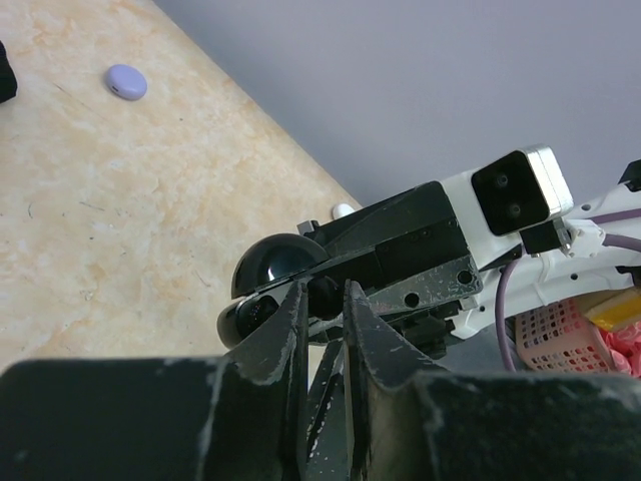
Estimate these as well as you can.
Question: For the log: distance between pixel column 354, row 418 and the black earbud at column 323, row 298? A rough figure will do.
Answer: The direct distance between pixel column 354, row 418 and the black earbud at column 323, row 298 works out to 7cm.

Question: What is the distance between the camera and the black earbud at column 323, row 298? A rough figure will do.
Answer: The black earbud at column 323, row 298 appears at a camera distance of 15cm.

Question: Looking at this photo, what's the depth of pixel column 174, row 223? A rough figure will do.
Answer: The z-distance from the camera to pixel column 174, row 223 is 47cm.

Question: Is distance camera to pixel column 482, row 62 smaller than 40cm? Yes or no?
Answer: no

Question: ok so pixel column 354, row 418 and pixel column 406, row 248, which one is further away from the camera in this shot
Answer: Looking at pixel column 354, row 418 and pixel column 406, row 248, the one further back is pixel column 406, row 248.

